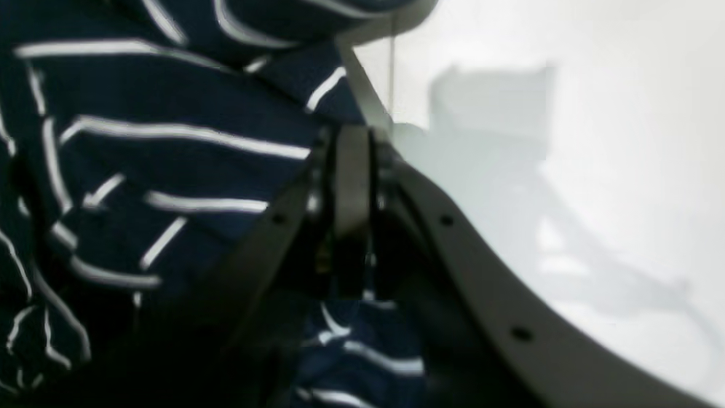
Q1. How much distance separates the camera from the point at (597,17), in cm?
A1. Roughly 13.3 cm

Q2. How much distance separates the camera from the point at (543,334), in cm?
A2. Roughly 5.7 cm

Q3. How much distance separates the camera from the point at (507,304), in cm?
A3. Roughly 6.2 cm

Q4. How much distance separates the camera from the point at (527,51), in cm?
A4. Roughly 14.2 cm

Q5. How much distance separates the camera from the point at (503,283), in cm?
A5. Roughly 6.7 cm

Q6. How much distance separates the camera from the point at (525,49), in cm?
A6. Roughly 14.2 cm

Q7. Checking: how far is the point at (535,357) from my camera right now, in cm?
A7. Roughly 5.4 cm

